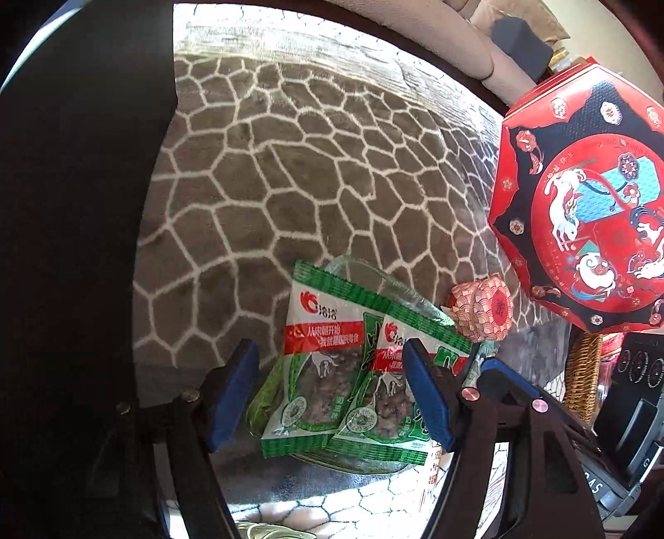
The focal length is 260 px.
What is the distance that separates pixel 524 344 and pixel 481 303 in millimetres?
150

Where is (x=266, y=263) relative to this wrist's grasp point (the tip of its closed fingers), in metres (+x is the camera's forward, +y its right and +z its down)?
(0.004, -0.034, -0.042)

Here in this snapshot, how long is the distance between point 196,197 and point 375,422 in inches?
6.20

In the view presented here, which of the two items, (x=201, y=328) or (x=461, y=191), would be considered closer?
(x=201, y=328)

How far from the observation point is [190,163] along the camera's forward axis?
0.12 meters

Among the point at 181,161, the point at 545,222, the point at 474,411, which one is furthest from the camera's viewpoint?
the point at 545,222

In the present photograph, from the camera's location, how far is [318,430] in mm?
111

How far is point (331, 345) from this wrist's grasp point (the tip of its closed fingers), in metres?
0.01

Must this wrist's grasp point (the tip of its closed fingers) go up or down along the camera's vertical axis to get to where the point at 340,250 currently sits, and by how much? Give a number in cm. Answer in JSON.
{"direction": "up", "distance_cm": 5.1}

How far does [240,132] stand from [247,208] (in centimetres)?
5.6

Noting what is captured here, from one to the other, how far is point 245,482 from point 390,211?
198mm

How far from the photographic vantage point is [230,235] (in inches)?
5.10

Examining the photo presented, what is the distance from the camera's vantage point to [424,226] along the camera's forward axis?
0.18 m

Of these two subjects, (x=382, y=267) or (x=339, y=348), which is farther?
(x=382, y=267)

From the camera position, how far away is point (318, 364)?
4.43 inches

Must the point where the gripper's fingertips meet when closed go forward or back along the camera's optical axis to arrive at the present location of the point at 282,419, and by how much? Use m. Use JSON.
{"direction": "back", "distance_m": 0.027}

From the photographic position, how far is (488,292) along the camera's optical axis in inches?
5.71

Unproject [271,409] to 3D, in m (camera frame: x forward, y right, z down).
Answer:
(0.103, -0.027, 0.060)

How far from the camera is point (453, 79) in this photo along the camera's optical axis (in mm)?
256

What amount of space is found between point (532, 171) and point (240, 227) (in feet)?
0.71

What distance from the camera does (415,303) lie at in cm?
15.8

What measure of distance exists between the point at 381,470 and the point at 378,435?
0.05 metres

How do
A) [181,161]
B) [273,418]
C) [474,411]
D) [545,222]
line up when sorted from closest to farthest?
[474,411] → [273,418] → [181,161] → [545,222]

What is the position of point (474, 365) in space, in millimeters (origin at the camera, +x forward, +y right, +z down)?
(173, 115, 70)

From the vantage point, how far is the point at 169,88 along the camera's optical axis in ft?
0.31

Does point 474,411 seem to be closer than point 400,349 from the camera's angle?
Yes

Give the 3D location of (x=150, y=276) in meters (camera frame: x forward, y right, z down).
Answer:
(0.110, -0.094, -0.001)
